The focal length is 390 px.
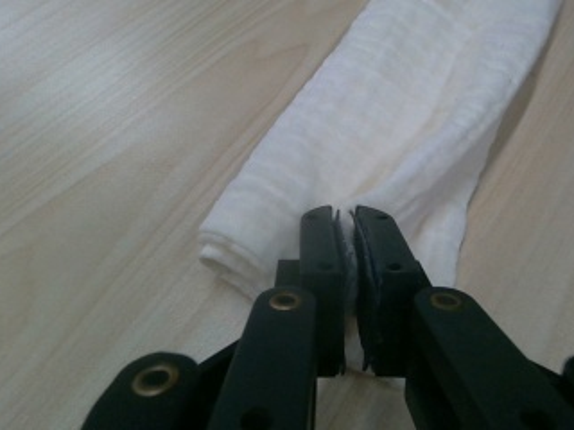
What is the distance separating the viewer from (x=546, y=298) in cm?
11.2

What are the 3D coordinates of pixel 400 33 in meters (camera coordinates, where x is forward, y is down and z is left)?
(0.166, -0.079, -0.050)

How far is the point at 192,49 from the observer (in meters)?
0.179

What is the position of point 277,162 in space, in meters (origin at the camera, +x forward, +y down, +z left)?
(0.115, -0.016, 0.003)

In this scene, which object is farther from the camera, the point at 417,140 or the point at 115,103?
the point at 115,103

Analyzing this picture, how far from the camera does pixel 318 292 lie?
7.7cm

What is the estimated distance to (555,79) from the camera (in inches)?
6.10

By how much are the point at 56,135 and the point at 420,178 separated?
0.140m

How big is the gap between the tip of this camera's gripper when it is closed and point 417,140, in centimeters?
4.7

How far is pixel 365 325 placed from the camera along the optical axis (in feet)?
0.274

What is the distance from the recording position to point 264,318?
0.222ft

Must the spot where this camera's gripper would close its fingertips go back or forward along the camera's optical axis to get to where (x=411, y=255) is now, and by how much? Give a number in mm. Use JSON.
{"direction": "back", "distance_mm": 33}

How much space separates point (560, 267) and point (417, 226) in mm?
50

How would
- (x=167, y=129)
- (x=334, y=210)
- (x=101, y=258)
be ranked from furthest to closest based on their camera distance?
(x=167, y=129) > (x=101, y=258) > (x=334, y=210)

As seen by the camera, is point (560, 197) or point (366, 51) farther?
point (366, 51)

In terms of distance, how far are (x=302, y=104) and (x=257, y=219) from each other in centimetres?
5.9

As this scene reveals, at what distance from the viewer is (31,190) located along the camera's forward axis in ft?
0.478

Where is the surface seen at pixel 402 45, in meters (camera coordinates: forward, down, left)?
(0.163, -0.072, -0.050)

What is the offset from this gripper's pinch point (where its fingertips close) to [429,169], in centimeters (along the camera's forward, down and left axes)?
(0.0, -2.1, -2.7)

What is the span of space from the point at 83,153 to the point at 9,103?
0.049 metres

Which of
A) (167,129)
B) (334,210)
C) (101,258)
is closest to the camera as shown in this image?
(334,210)

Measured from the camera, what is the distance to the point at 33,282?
0.127 metres

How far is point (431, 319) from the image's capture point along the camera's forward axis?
0.065m

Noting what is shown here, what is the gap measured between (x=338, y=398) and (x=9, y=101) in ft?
0.578

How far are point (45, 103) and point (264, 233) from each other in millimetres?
130

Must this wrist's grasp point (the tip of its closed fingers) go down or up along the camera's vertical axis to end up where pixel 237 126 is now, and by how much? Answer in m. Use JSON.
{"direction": "up", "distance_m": 0.042}
